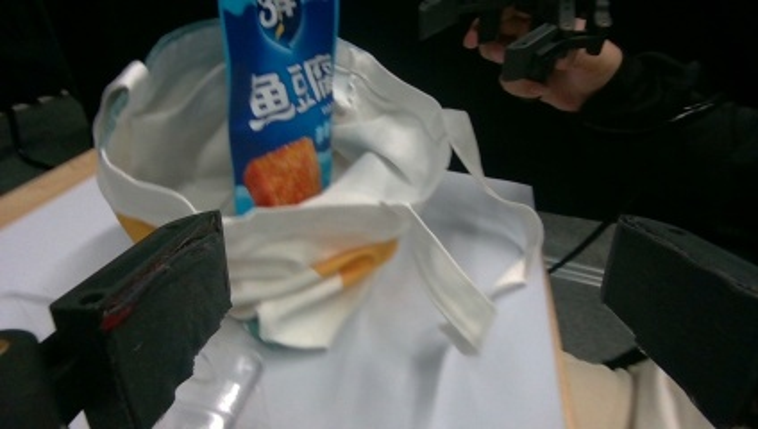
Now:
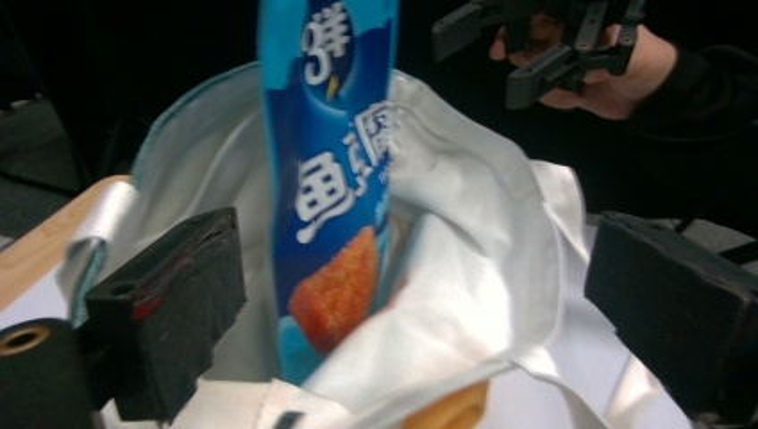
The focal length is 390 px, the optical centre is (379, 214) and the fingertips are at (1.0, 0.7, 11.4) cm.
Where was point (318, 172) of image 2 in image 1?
[268, 86]
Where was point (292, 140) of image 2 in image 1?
[246, 57]
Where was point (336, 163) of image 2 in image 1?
[282, 83]
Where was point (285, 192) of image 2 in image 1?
[240, 88]
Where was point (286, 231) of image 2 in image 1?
[240, 116]
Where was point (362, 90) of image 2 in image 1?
[309, 44]
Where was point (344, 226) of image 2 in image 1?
[287, 129]
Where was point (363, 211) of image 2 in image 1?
[304, 125]
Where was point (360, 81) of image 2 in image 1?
[307, 36]
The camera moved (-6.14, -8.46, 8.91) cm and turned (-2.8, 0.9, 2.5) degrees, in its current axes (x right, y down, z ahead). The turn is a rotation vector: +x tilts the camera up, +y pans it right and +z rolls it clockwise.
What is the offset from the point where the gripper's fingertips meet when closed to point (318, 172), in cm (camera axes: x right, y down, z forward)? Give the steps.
Match in image 1: (268, 86)
Lens distortion: small
Without the rotation = (268, 86) rotated by (2.8, -0.9, -2.5) degrees = (253, 69)
Shift in y = 69 - 172 = -103 px
Pixels from centre = 69 - 214 = -145 px
Depth = (focal length * move down - pixels from centre * move ahead) / shift = (390 * (-8.46) - (-145) * 8.91) / (-103) = (-3299.4 - (-1291.95)) / (-103) = -2007.45 / (-103) = 19.5 cm
Right of the camera = (x - centre x) * depth / focal length = (318 - 379) * 19.5 / 390 = -3.0 cm
Down from the camera = (y - centre y) * depth / focal length = (172 - 214) * 19.5 / 390 = -2.1 cm
Offset = (right, down, depth) - fingertips = (-3.0, -2.1, 19.5) - (1.0, 0.7, 11.4) = (-4.0, -2.8, 8.1) cm
Is that point where the fingertips would close? no
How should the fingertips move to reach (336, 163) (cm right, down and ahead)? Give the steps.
Match in image 1: (282, 83)
Lens distortion: small
Without the rotation = (282, 83) rotated by (2.8, -0.9, -2.5) degrees = (268, 65)
Shift in y = 65 - 163 = -98 px
Pixels from centre = 65 - 214 = -149 px
Depth = (focal length * move down - pixels from centre * move ahead) / shift = (390 * (-8.46) - (-149) * 8.91) / (-98) = (-3299.4 - (-1327.59)) / (-98) = -1971.81 / (-98) = 20.1 cm
Right of the camera = (x - centre x) * depth / focal length = (336 - 379) * 20.1 / 390 = -2.2 cm
Down from the camera = (y - centre y) * depth / focal length = (163 - 214) * 20.1 / 390 = -2.6 cm
Offset = (right, down, depth) - fingertips = (-2.2, -2.6, 20.1) - (1.0, 0.7, 11.4) = (-3.2, -3.3, 8.7) cm
Is that point where the fingertips would close? no
